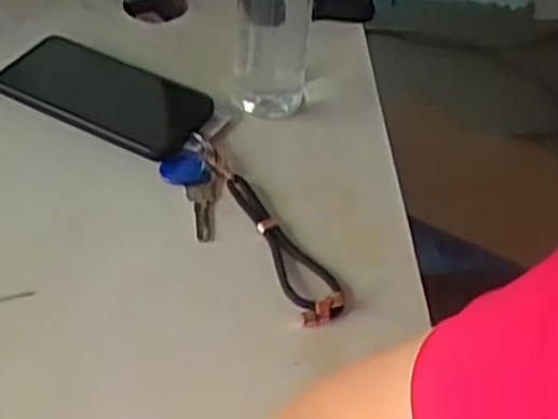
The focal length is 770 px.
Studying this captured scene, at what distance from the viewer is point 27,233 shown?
52.0 cm

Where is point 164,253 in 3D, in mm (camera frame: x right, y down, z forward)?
(-79, 30, 535)

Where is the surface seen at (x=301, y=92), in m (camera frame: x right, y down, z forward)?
(0.018, -0.095, 0.625)

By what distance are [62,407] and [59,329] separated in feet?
0.16

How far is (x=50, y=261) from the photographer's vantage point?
50.3 centimetres

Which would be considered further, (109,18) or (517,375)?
(109,18)

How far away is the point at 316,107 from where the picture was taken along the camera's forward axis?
0.65 metres

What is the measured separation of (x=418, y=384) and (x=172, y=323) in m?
0.20

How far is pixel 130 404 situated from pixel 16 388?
63mm

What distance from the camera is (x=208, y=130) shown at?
0.58 metres

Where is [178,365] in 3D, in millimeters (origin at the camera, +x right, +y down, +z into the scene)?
(-62, 96, 473)

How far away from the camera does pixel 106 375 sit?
0.45m

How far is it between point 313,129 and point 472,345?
0.38m

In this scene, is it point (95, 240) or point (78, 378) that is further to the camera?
point (95, 240)

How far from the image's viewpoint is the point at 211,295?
51.2 centimetres

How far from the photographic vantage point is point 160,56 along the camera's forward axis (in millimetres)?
609

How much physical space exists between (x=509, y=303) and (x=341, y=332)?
0.18m

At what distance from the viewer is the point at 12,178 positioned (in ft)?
1.88

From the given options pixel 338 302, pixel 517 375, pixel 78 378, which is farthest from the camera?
pixel 338 302

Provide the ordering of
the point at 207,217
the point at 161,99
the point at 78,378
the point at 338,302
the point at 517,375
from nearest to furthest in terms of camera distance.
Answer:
the point at 517,375, the point at 78,378, the point at 338,302, the point at 207,217, the point at 161,99

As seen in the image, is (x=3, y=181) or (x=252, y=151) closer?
(x=3, y=181)

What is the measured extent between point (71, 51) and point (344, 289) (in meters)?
0.32

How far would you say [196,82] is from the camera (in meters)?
0.65
